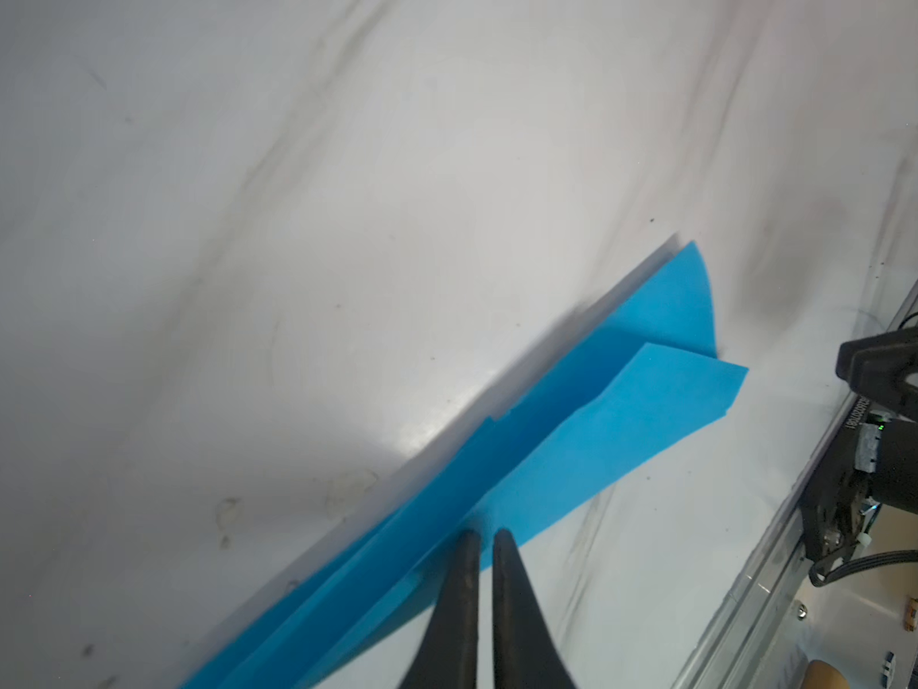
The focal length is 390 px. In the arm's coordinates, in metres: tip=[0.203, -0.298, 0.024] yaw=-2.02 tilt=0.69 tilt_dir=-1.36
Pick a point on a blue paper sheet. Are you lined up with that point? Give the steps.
Blue paper sheet: at (509, 465)
Spot straight below the gripper: (451, 526)
Offset right in the picture ≈ 0.015 m
Offset up in the picture ≈ 0.016 m
Picture right, in the arm's axes = (cos(yaw), sin(yaw)) = (cos(-2.02), sin(-2.02)) = (-0.434, -0.901)
Picture up, in the arm's axes = (-sin(yaw), cos(yaw)) = (0.901, -0.434)
Move = offset right × picture right + offset up × picture up = 0.015 × (-0.434, -0.901) + 0.016 × (0.901, -0.434) = (0.008, -0.020) m
New position = tip + move = (0.203, -0.298) + (0.008, -0.020) = (0.211, -0.318) m
Distance to move = √(0.008² + (-0.020)²) = 0.022 m
Lined up (within 0.02 m)? 0.022 ≥ 0.02, so no
